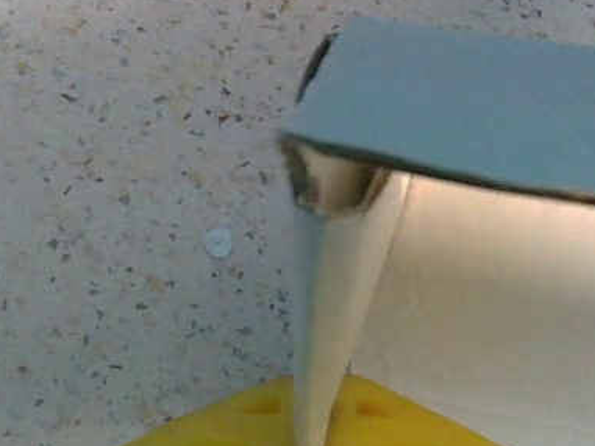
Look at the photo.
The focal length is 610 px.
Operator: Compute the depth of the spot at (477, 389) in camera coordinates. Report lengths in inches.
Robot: 5.3
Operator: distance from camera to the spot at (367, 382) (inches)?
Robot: 3.5
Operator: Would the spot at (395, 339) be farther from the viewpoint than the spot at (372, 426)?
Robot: Yes
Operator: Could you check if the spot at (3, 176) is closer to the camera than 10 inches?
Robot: Yes
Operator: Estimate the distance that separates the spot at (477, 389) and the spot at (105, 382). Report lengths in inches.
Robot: 3.4
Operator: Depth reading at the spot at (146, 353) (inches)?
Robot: 5.8
